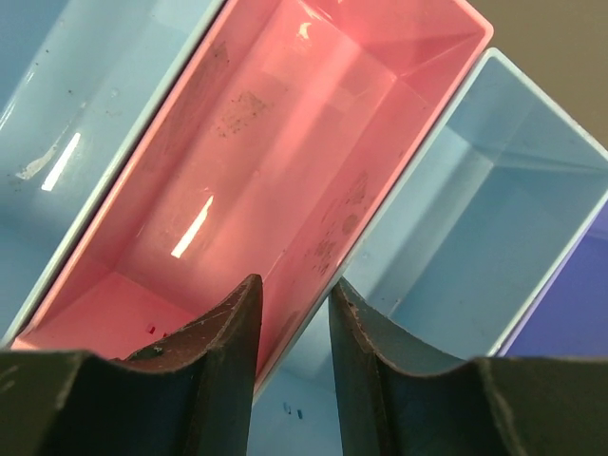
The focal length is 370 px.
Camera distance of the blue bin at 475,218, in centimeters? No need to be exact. 21 centimeters or so.
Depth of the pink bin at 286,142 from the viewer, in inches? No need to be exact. 8 inches or so.
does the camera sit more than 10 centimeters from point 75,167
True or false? true
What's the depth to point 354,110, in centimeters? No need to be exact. 19 centimeters, roughly.
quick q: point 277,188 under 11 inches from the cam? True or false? true
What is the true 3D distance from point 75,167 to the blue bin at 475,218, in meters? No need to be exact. Roughly 0.21 meters in a straight line.
